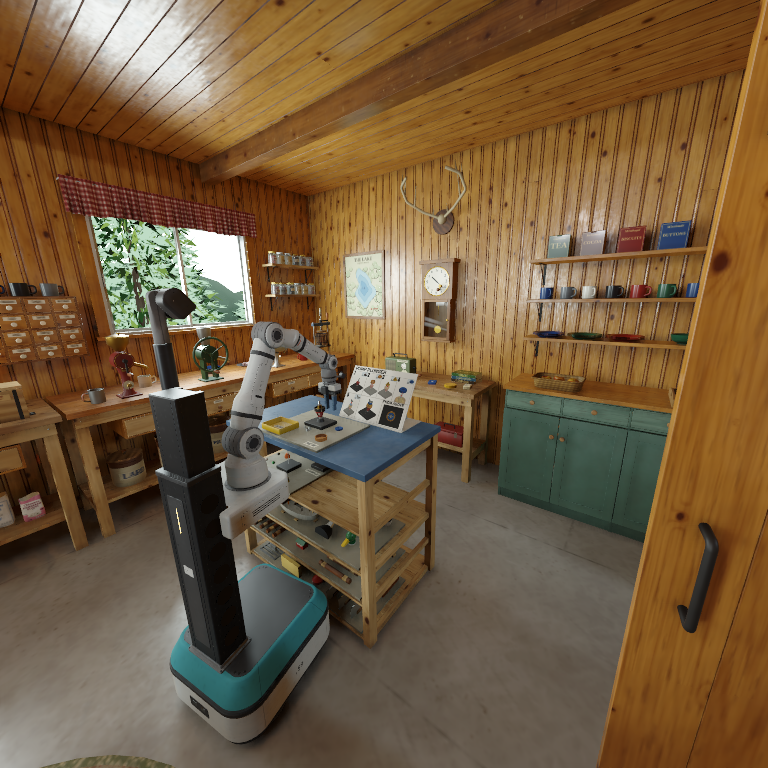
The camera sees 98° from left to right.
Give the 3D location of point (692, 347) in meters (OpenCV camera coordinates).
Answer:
(0.498, -0.059, 0.534)

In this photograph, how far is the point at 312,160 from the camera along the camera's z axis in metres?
2.76

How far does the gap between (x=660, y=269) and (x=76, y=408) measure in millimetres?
3700

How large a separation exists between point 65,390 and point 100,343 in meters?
0.39

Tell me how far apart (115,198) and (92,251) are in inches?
16.33

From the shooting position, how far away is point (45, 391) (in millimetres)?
2254

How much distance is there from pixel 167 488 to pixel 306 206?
3.57 m

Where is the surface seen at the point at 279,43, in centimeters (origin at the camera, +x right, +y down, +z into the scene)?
(-47.4, -154.3, 149.7)

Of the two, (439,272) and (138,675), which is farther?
(439,272)

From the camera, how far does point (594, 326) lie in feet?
7.71

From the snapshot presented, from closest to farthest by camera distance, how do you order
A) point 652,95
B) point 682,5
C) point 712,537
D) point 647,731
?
point 712,537 < point 647,731 < point 682,5 < point 652,95

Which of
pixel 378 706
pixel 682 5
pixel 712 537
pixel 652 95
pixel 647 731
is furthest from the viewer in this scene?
pixel 652 95

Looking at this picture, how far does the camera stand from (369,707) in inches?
49.13

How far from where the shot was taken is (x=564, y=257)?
2185 mm

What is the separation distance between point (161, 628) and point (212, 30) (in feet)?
8.85

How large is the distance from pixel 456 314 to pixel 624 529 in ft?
6.49

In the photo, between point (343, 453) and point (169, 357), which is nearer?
point (169, 357)

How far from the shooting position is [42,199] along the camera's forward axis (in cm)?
212.0

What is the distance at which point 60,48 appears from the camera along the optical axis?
4.946ft

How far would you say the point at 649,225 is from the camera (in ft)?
6.77

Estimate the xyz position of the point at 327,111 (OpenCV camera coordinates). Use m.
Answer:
(-0.326, -1.571, 1.904)

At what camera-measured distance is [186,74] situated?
1.69 metres

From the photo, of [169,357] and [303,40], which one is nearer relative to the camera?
[169,357]
